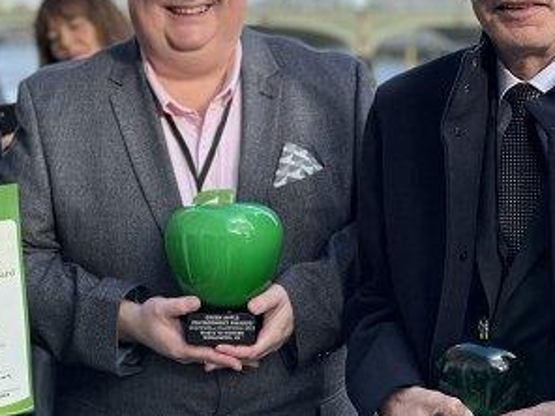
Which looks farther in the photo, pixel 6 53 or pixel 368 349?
pixel 6 53

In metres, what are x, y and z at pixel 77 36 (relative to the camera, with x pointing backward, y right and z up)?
(-4.03, -0.64, 0.55)

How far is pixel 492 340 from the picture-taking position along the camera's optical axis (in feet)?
6.09

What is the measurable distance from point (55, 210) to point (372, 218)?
569 mm

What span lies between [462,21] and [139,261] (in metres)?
41.9

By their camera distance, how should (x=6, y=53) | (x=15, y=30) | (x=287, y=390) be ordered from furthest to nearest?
1. (x=6, y=53)
2. (x=15, y=30)
3. (x=287, y=390)

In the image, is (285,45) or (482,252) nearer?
(482,252)

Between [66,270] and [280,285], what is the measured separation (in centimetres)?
38

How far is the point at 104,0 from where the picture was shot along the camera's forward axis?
4.13 meters

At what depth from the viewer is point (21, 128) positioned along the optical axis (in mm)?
2227

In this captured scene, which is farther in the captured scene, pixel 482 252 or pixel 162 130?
pixel 162 130

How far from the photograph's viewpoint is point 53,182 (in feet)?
7.27

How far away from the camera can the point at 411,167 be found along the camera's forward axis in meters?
2.00

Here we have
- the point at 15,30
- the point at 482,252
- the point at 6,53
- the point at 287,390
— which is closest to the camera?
the point at 482,252

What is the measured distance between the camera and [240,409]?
218 cm

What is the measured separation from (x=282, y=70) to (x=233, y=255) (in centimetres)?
52

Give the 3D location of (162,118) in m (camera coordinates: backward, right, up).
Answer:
(-2.27, -0.21, 0.16)

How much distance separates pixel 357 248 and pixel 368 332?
0.78 ft

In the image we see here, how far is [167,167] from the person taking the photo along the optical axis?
2217 mm

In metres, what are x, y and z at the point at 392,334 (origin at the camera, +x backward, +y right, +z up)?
(-1.97, 0.18, -0.20)

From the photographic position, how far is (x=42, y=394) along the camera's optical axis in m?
3.58

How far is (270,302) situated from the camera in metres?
2.01

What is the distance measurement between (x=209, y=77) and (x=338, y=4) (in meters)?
41.9
